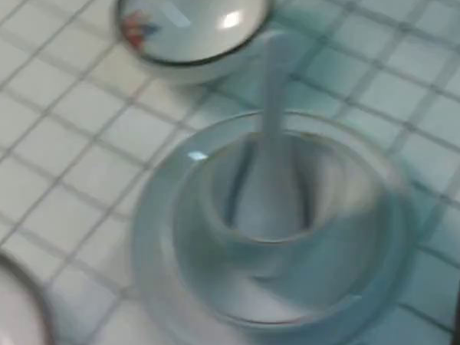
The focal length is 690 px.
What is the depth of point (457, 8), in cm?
55.9
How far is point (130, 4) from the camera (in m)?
0.524
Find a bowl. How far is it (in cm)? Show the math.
Pixel: (193, 9)
Edges: (115, 16), (269, 16)
Span in the image = 269 - 115 = 154 px
Real span: about 11.6 cm
Distance = focal length * real span / span in the image = 690 * 11.6 / 154 = 52.0 cm
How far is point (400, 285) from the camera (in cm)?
43.3
